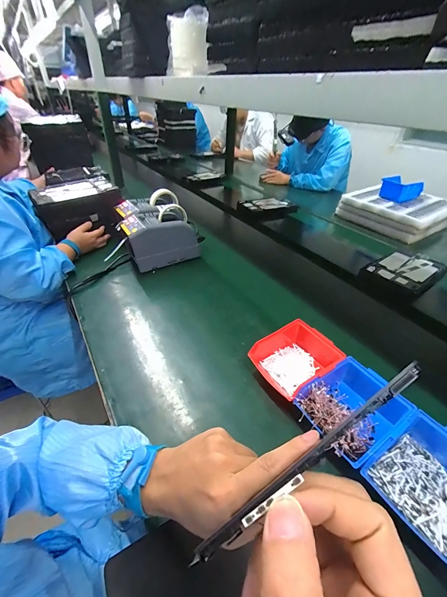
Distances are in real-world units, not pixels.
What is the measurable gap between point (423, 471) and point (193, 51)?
0.96 meters

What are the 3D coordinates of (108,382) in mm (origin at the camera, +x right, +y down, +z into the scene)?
(-219, 160, 507)

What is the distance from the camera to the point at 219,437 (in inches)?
9.68

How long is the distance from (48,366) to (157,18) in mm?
979

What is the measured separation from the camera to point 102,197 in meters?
0.85

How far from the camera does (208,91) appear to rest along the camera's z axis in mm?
576

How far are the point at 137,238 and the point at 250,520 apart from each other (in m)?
0.71

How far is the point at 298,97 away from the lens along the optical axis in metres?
0.40

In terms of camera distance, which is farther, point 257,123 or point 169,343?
point 257,123

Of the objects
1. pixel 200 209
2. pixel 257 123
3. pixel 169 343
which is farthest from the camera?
pixel 257 123

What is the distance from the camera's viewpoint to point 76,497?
0.851 feet

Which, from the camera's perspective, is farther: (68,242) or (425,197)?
(425,197)

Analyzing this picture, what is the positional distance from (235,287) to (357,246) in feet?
2.43

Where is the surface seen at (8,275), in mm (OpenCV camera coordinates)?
(-508, -54, 631)

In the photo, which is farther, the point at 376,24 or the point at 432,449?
the point at 432,449

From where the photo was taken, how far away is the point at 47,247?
0.75m

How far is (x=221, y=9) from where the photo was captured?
0.48 m

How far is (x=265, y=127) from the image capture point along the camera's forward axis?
196.9 cm

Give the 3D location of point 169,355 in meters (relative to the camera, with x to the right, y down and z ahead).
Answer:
(-0.113, 0.119, 0.558)

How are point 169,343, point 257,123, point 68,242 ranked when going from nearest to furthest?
1. point 169,343
2. point 68,242
3. point 257,123

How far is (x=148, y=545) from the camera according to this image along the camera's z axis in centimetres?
29.4

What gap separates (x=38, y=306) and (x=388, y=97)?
88.5 centimetres

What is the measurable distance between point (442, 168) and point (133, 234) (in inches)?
85.11
